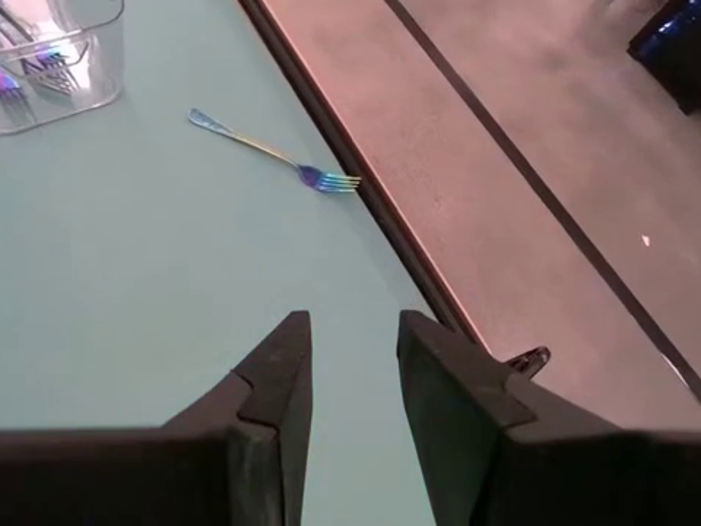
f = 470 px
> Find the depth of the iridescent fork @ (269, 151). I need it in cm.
51.8 centimetres, roughly.
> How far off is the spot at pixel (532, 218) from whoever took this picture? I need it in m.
The depth is 1.777 metres.
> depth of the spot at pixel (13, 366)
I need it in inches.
Roughly 14.0 inches from the viewpoint.
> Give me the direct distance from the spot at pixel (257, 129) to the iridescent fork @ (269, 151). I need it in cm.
Around 3.4 centimetres, point to point.
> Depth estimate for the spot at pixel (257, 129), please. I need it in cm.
About 53.0 centimetres.
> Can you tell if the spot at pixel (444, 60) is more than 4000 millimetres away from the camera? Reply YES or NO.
NO
